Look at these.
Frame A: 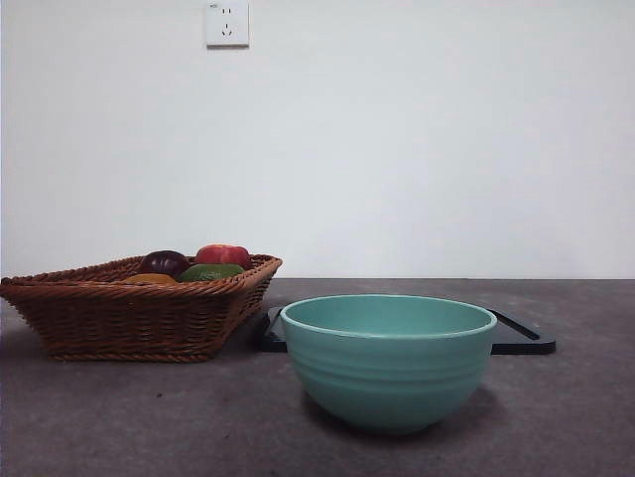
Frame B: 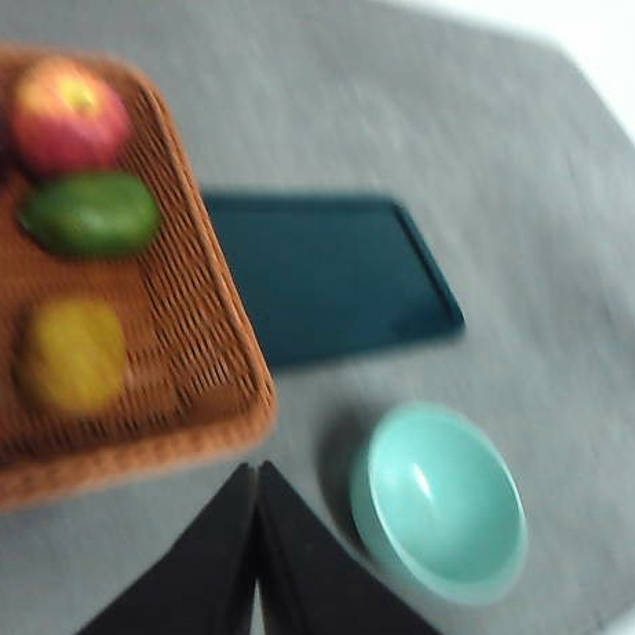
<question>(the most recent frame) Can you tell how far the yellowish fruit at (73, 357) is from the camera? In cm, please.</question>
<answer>Approximately 32.3 centimetres.</answer>
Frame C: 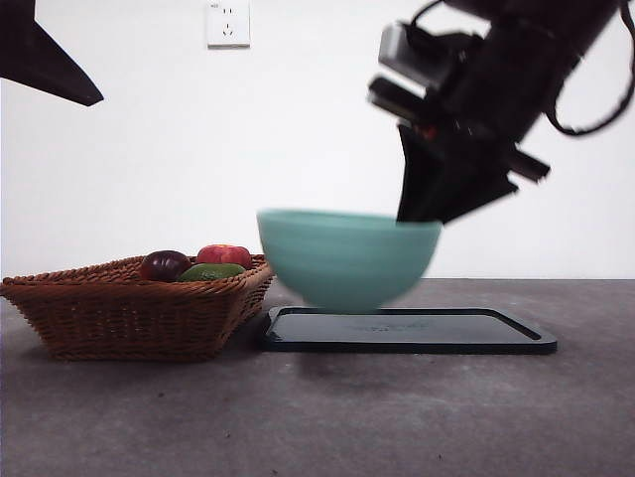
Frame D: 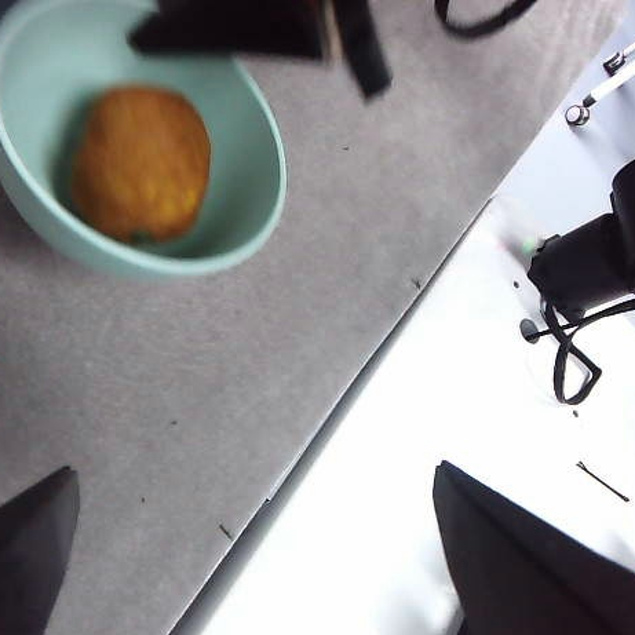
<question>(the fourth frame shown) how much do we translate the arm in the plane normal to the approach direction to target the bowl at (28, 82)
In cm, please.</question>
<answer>Correction is 9.9 centimetres left and 7.7 centimetres up.</answer>
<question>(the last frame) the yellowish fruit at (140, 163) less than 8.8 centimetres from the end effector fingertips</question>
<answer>no</answer>
